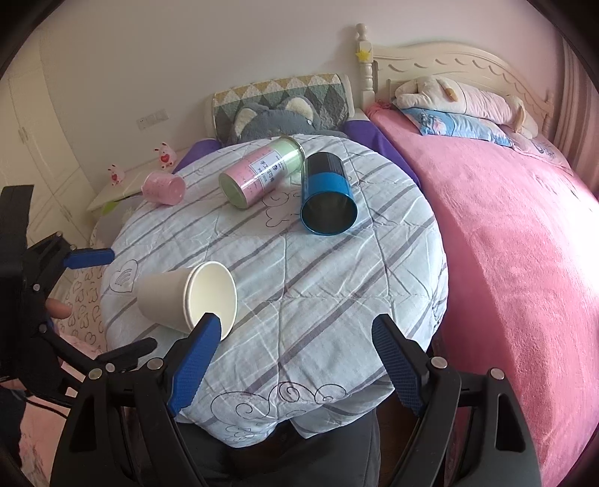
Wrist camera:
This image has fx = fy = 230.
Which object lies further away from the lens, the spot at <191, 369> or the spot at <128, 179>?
The spot at <128, 179>.

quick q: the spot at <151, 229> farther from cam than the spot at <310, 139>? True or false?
false

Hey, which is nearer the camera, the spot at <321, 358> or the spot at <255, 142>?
That's the spot at <321, 358>.

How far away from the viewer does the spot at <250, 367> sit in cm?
Estimated at 18.7 cm.

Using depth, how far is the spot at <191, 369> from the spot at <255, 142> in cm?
~54.5 cm

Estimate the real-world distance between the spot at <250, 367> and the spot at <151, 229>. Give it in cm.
About 30.2 cm apart.

